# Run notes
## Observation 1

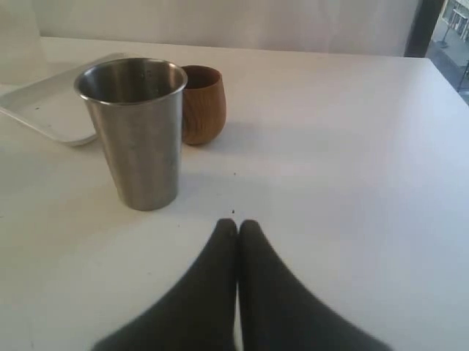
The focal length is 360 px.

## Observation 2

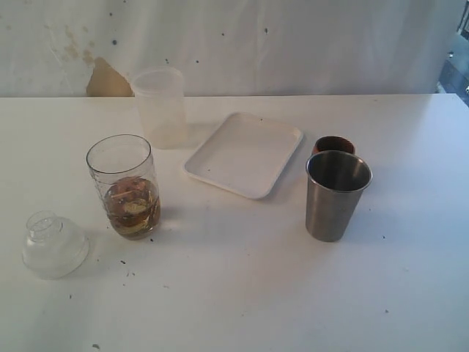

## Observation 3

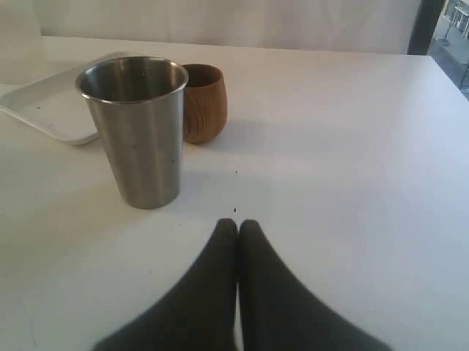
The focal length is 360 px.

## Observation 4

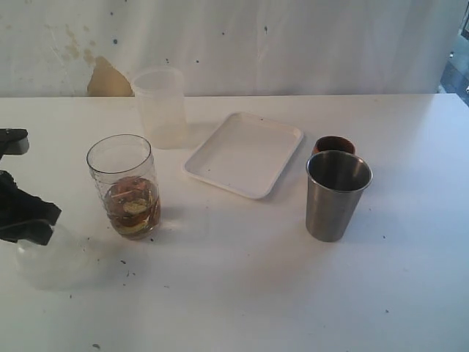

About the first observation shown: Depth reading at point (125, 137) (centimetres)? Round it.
28 centimetres
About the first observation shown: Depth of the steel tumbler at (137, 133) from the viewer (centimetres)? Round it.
28 centimetres
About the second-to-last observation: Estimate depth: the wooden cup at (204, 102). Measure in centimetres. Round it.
39 centimetres
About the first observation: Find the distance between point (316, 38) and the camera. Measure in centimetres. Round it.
71 centimetres
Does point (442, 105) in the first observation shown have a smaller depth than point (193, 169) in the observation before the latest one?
No
